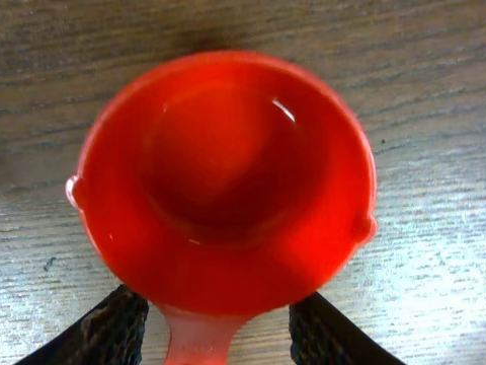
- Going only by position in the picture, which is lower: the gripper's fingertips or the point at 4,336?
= the point at 4,336
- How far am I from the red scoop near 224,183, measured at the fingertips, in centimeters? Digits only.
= 3.4
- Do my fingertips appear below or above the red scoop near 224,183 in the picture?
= below
